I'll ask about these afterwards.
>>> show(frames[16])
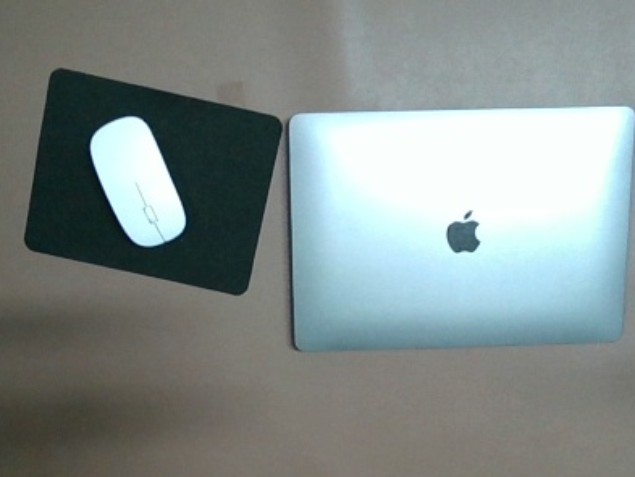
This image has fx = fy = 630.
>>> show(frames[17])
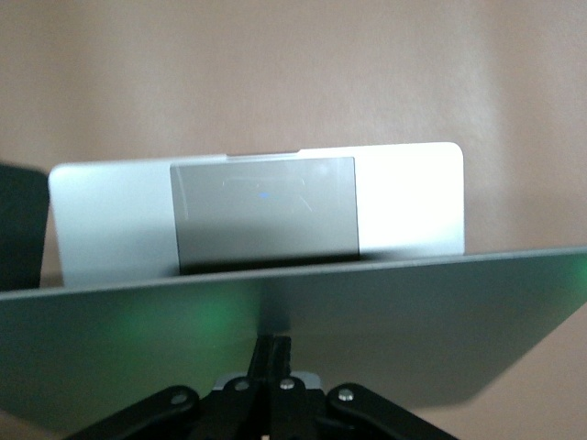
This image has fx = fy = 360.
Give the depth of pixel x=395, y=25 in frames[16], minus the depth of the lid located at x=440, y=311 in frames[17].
40 cm
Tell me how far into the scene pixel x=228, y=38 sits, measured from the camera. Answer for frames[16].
55 cm
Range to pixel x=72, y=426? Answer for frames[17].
23 cm
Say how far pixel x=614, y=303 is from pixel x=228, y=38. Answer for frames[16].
42 cm
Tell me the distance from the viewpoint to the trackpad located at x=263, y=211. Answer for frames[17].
26 cm
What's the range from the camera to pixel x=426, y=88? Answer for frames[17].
27 cm
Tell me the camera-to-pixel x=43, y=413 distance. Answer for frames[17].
21 cm
